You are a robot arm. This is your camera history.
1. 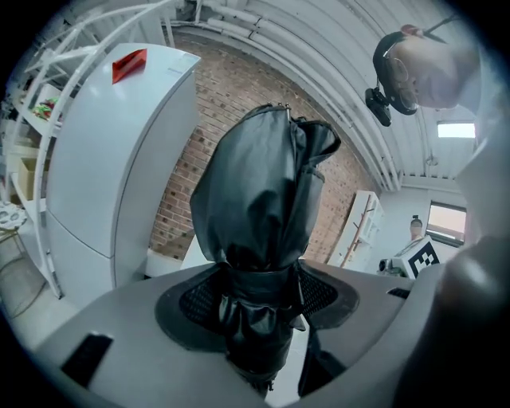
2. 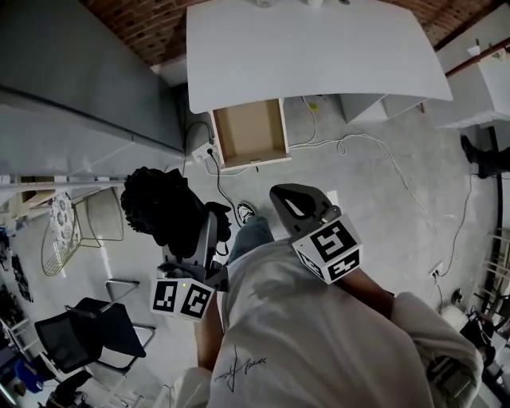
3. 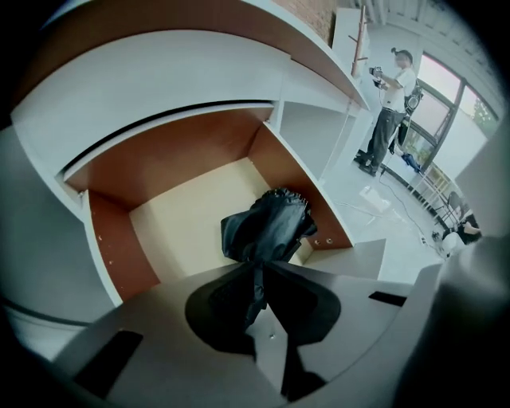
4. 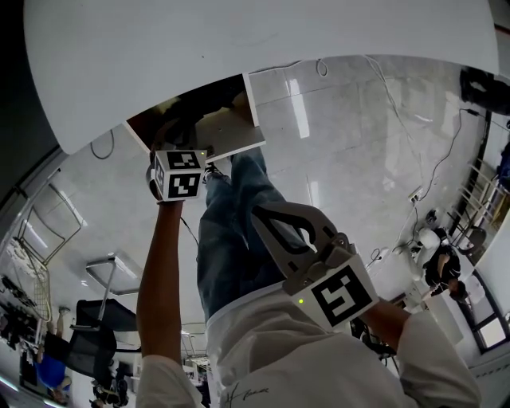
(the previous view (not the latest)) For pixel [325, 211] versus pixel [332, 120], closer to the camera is pixel [325, 211].
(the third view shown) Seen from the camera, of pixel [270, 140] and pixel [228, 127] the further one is pixel [270, 140].
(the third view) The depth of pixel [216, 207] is twenty-one centimetres.
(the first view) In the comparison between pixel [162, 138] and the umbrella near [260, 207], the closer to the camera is the umbrella near [260, 207].
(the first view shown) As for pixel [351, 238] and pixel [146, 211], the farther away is pixel [351, 238].
